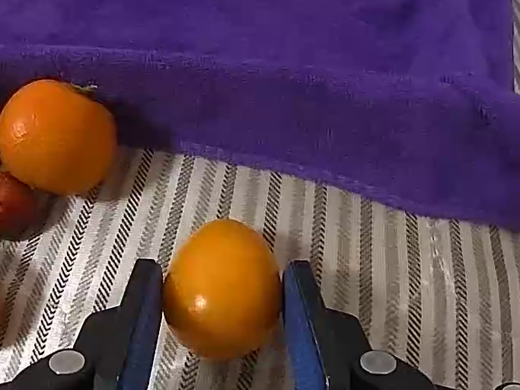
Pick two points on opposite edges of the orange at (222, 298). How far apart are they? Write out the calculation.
True span ≈ 3.7 cm
Opposite edges: (222, 218), (222, 361)
Span in the image = 361 − 218 = 143 px
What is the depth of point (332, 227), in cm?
14.8
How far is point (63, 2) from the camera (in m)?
0.237
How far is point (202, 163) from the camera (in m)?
0.168
